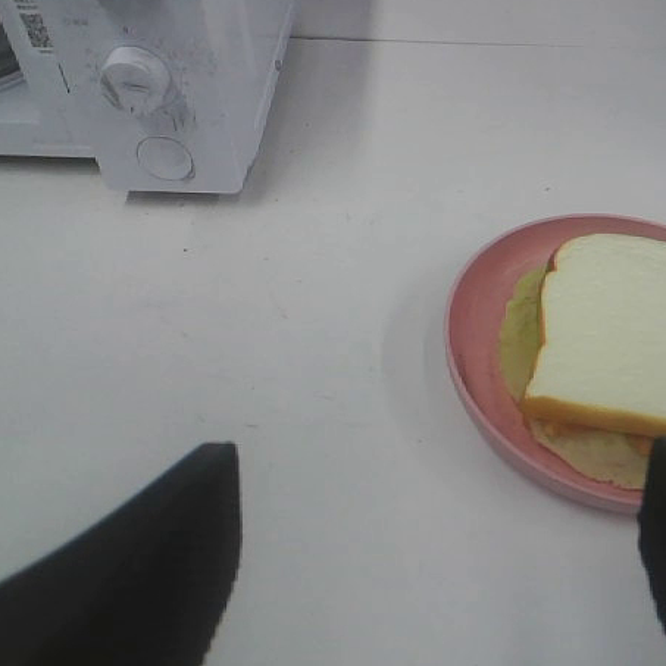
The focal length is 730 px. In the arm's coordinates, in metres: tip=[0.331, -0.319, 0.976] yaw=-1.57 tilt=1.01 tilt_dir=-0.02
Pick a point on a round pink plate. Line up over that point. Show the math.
Round pink plate: at (472, 355)
Going straight down, the gripper lands: below the picture
Gap right in the picture ≈ 0.034 m
Gap up in the picture ≈ 0.190 m
Picture right, in the arm's axes = (cos(yaw), sin(yaw)) = (cos(-1.57), sin(-1.57)) = (0.001, -1.000)
Picture up, in the arm's axes = (-sin(yaw), cos(yaw)) = (1.000, 0.001)
Move = gap right × picture right + gap up × picture up = 0.034 × (0.001, -1.000) + 0.190 × (1.000, 0.001) = (0.190, -0.034) m
Goal = tip + move = (0.331, -0.319) + (0.190, -0.034) = (0.521, -0.353) m
Length of the move = √(0.190² + (-0.034)²) = 0.193 m
Lined up before moving (within 0.02 m)? 0.193 ≥ 0.02, so no
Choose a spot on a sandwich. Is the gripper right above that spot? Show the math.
Sandwich: at (625, 331)
Going straight down, the gripper lands: below the picture
Gap right in the picture ≈ 0.113 m
Gap up in the picture ≈ 0.180 m
Picture right, in the arm's axes = (cos(yaw), sin(yaw)) = (cos(-1.57), sin(-1.57)) = (0.001, -1.000)
Picture up, in the arm's axes = (-sin(yaw), cos(yaw)) = (1.000, 0.001)
Move = gap right × picture right + gap up × picture up = 0.113 × (0.001, -1.000) + 0.180 × (1.000, 0.001) = (0.180, -0.113) m
Goal = tip + move = (0.331, -0.319) + (0.180, -0.113) = (0.511, -0.432) m
Length of the move = √(0.180² + (-0.113)²) = 0.213 m
Lined up (within 0.02 m)? 0.213 ≥ 0.02, so no
